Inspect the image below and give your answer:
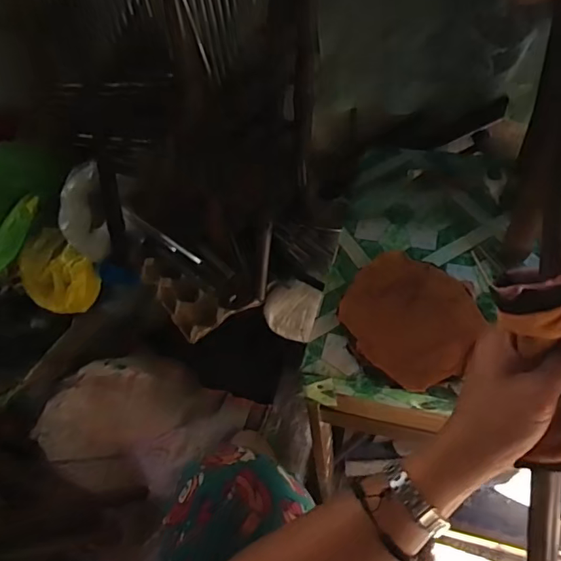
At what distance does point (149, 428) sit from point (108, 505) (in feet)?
0.536

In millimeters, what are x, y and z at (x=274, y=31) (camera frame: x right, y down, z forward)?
(-7, -325, 650)

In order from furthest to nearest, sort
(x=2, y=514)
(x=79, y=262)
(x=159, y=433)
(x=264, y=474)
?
1. (x=159, y=433)
2. (x=79, y=262)
3. (x=2, y=514)
4. (x=264, y=474)

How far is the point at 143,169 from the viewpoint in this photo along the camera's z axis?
2.412 feet

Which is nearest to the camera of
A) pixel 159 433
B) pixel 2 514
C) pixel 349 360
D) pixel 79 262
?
pixel 349 360

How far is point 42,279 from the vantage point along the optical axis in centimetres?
82.8

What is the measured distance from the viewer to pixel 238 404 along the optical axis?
95.0cm

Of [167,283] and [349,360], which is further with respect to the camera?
[167,283]

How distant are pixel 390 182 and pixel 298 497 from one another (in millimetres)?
435

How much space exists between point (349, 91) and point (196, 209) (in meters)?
0.301

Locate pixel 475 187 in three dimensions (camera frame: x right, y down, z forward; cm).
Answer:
(26.8, -12.7, 66.6)

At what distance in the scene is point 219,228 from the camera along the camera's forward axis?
2.456ft

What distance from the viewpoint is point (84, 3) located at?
0.651 m

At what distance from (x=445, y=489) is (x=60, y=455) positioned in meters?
0.854

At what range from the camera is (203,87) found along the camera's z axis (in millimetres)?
646

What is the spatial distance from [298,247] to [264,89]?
9.85 inches

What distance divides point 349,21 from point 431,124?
0.196 m

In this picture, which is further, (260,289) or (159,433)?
(159,433)

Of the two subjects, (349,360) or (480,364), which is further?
(349,360)

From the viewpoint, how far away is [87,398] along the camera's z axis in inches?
39.40

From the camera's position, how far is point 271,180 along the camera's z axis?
0.747m

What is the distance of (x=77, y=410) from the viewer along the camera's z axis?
3.290ft

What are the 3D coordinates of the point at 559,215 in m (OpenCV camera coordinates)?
(0.169, -0.039, 0.292)
